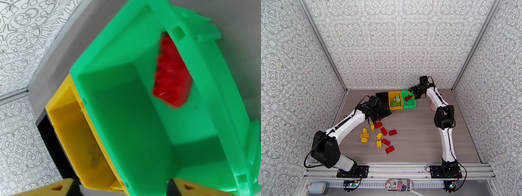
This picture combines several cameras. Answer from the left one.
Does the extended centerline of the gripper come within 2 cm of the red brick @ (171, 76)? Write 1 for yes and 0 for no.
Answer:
0
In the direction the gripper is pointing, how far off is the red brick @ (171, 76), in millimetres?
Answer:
91
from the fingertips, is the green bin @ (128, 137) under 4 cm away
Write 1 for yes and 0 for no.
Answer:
0
